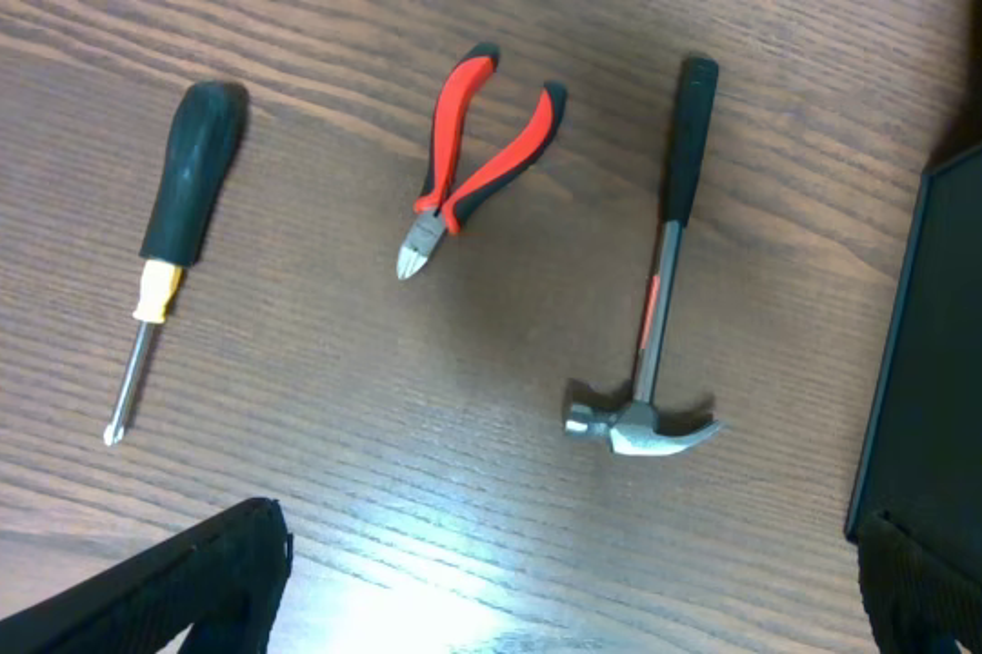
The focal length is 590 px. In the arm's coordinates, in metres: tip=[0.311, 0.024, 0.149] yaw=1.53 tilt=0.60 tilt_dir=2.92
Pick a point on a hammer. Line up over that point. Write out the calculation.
Hammer: pixel (628, 426)
Spot straight below the gripper: (528, 454)
Gap right in the image: about 0.041 m
Gap up in the image: about 0.013 m
Image right, in the arm's axes = (cos(yaw), sin(yaw)) = (cos(1.53), sin(1.53)) = (0.041, 0.999)
Image up, in the arm's axes = (-sin(yaw), cos(yaw)) = (-0.999, 0.041)
Move = gap right * image right + gap up * image up = 0.041 * (0.041, 0.999) + 0.013 * (-0.999, 0.041) = (-0.011, 0.041) m
New position = tip + move = (0.311, 0.024) + (-0.011, 0.041) = (0.300, 0.065) m
Length of the move = sqrt((-0.011)^2 + 0.041^2) = 0.042 m
Lined up to begin with (within 0.02 m)? 0.042 >= 0.02, so no
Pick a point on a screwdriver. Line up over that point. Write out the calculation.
Screwdriver: pixel (206, 128)
Spot straight below the gripper: (528, 454)
Gap right in the image: about -0.133 m
Gap up in the image: about 0.131 m
Image right, in the arm's axes = (cos(yaw), sin(yaw)) = (cos(1.53), sin(1.53)) = (0.041, 0.999)
Image up, in the arm's axes = (-sin(yaw), cos(yaw)) = (-0.999, 0.041)
Move = gap right * image right + gap up * image up = -0.133 * (0.041, 0.999) + 0.131 * (-0.999, 0.041) = (-0.136, -0.127) m
New position = tip + move = (0.311, 0.024) + (-0.136, -0.127) = (0.175, -0.103) m
Length of the move = sqrt((-0.136)^2 + (-0.127)^2) = 0.186 m
Lined up to begin with (within 0.02 m)? 0.186 >= 0.02, so no
